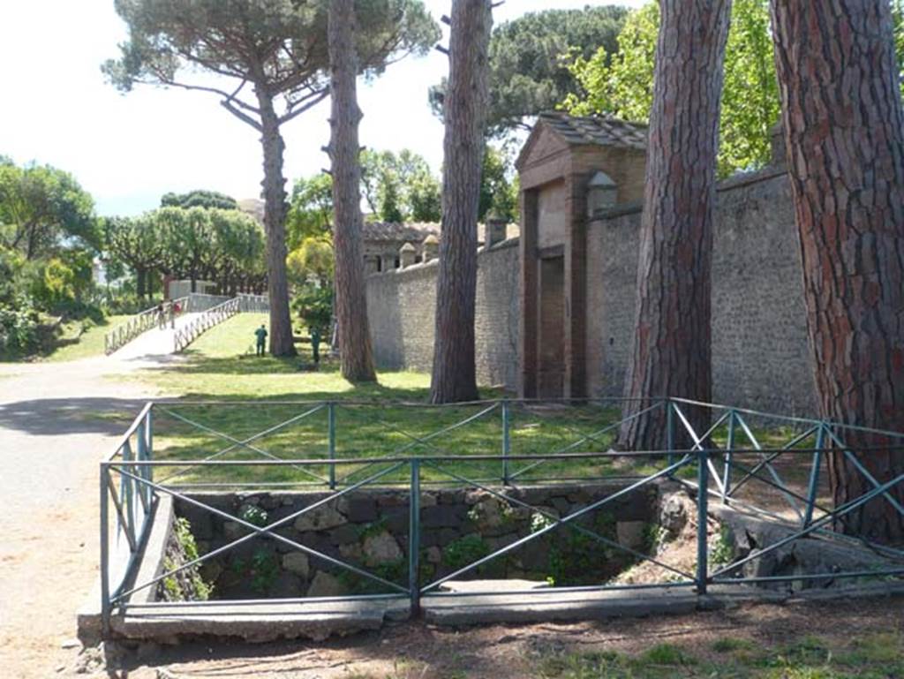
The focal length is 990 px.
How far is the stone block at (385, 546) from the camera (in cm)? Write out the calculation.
Endpoints: (362, 551), (402, 552)
Physical span ≈ 33.6 cm
Span in pixels = √((402 − 362)² + (552 − 551)²) = 40 px
Depth = focal length × physical span ÷ span in pixels = 990 × 33.6 ÷ 40 = 831.6 cm
